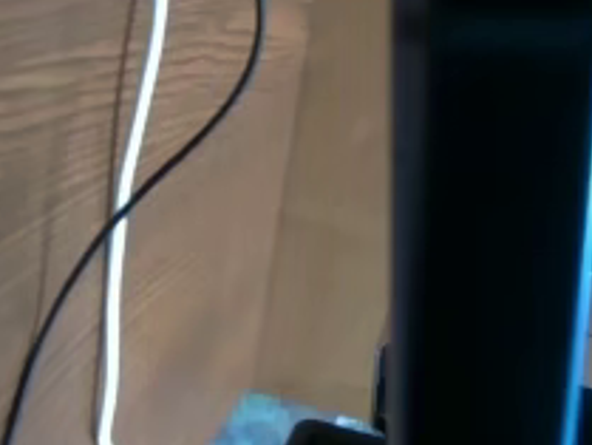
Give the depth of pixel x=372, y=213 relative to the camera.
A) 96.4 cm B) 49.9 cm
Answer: A
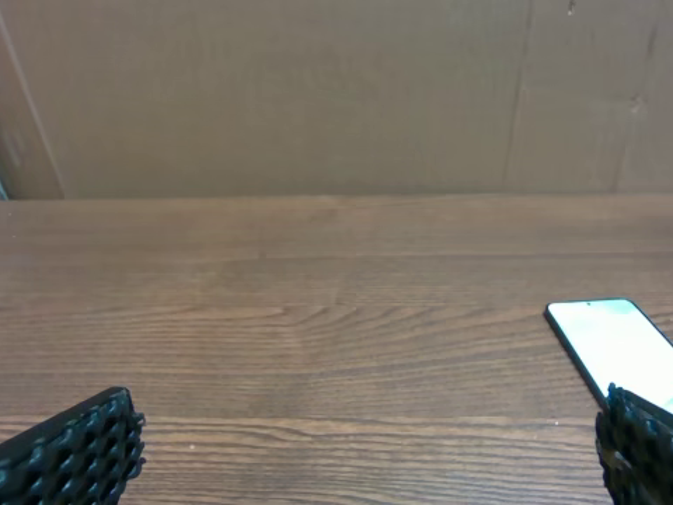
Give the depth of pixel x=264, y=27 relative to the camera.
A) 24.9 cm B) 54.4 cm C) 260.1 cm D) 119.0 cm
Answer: B
